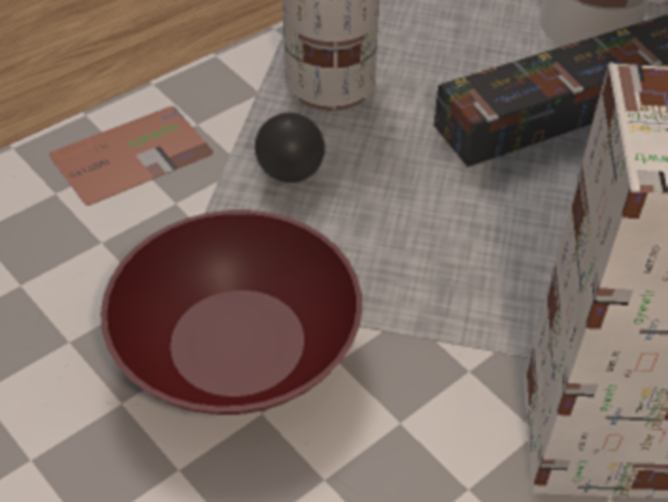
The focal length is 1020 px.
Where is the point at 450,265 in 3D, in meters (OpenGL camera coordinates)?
(0.068, -0.008, -0.594)

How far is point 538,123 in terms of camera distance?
0.649 metres

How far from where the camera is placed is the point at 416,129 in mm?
672

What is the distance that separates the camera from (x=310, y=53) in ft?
2.110

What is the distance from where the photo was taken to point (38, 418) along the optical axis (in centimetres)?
52.6

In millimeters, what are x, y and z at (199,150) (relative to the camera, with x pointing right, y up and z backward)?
(-84, 64, -655)

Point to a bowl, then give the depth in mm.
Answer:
[231, 312], 565 mm

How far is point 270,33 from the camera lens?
73.8cm

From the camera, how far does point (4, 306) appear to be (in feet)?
1.878

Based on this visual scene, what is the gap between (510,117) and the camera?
63.2 cm

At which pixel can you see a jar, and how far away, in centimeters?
(331,10), 61.5 centimeters

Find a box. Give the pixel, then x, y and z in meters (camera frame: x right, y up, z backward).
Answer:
[553,87], at (0.141, 0.105, -0.646)

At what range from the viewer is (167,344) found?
54.8 centimetres
